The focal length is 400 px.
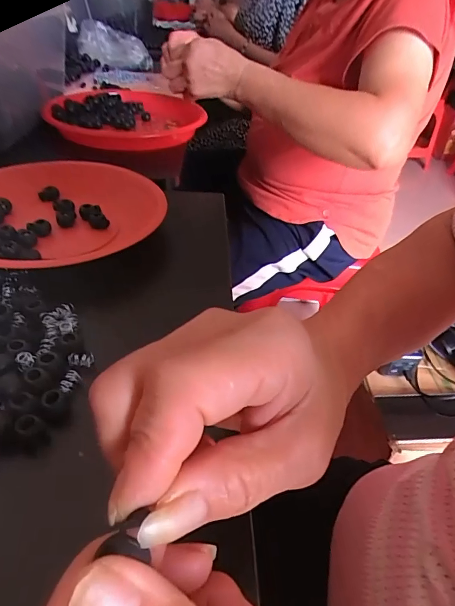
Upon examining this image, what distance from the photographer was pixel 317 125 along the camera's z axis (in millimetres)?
576

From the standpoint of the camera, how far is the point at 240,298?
78.6 cm

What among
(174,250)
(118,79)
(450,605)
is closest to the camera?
(450,605)

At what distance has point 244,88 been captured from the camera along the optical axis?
59.6cm

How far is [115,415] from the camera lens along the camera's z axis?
0.123m

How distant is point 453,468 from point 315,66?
696 millimetres

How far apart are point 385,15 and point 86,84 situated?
2.002 feet

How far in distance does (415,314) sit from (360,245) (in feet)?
1.985

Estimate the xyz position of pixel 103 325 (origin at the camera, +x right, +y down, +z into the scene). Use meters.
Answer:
(-0.093, 0.017, 0.300)

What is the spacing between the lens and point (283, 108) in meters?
0.566

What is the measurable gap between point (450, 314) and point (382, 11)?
0.569m

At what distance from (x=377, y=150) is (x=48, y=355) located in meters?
0.529

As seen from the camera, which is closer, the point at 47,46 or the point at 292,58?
the point at 47,46

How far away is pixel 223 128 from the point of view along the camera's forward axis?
4.813ft

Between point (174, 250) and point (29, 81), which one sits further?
point (29, 81)

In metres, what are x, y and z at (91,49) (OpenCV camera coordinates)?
(-0.348, -0.645, 1.017)

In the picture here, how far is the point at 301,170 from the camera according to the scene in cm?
77.1

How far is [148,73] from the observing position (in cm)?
101.0

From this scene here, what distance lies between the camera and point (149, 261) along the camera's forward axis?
33.2 cm

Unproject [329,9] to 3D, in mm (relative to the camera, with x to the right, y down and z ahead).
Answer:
(188, -541, 736)

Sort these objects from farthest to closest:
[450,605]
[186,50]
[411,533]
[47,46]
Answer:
[47,46]
[186,50]
[411,533]
[450,605]

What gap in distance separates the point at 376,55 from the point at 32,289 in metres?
0.588

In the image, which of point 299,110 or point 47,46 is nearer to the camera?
point 299,110
